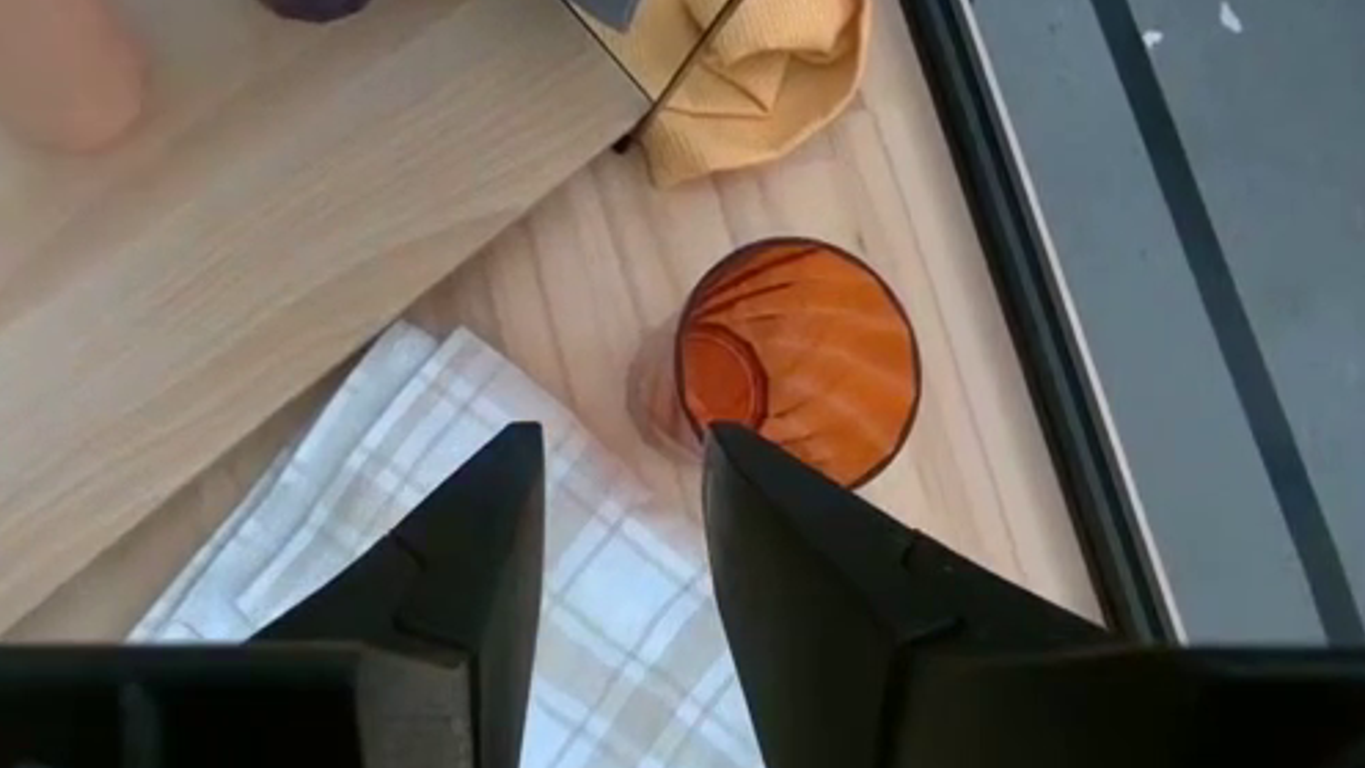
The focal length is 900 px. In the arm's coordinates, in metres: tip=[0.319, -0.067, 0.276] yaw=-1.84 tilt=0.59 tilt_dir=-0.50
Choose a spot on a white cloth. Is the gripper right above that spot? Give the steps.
White cloth: pixel (642, 725)
Spot straight below the gripper: (480, 484)
Gap right in the image ≈ 0.071 m
Gap up in the image ≈ -0.096 m
Image right, in the arm's axes = (cos(yaw), sin(yaw)) = (cos(-1.84), sin(-1.84)) = (-0.266, -0.964)
Image up, in the arm's axes = (-sin(yaw), cos(yaw)) = (0.964, -0.266)
Move = gap right × image right + gap up × image up = 0.071 × (-0.266, -0.964) + (-0.096) × (0.964, -0.266) = (-0.111, -0.043) m
New position = tip + move = (0.319, -0.067) + (-0.111, -0.043) = (0.208, -0.110) m
Distance to move = √((-0.111)² + (-0.043)²) = 0.119 m
Lined up (within 0.02 m)? 0.119 ≥ 0.02, so no
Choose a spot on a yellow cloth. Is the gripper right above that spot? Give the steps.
Yellow cloth: pixel (769, 89)
Spot straight below the gripper: (480, 484)
Gap right in the image ≈ 0.139 m
Gap up in the image ≈ 0.190 m
Image right, in the arm's axes = (cos(yaw), sin(yaw)) = (cos(-1.84), sin(-1.84)) = (-0.266, -0.964)
Image up, in the arm's axes = (-sin(yaw), cos(yaw)) = (0.964, -0.266)
Move = gap right × image right + gap up × image up = 0.139 × (-0.266, -0.964) + 0.190 × (0.964, -0.266) = (0.146, -0.185) m
New position = tip + move = (0.319, -0.067) + (0.146, -0.185) = (0.465, -0.252) m
Distance to move = √(0.146² + (-0.185)²) = 0.236 m
Lined up (within 0.02 m)? 0.236 ≥ 0.02, so no
